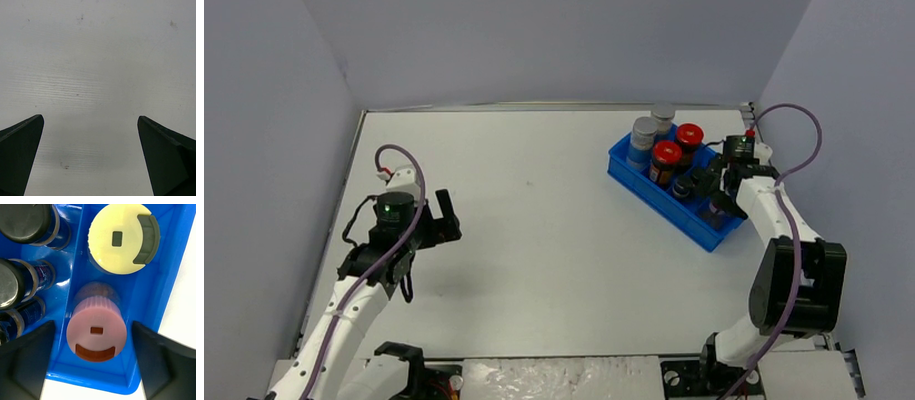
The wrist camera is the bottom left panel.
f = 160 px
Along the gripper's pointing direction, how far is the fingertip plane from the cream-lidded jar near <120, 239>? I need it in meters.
0.016 m

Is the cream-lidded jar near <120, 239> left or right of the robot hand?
Right

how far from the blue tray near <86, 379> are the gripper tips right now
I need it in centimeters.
6.2 cm

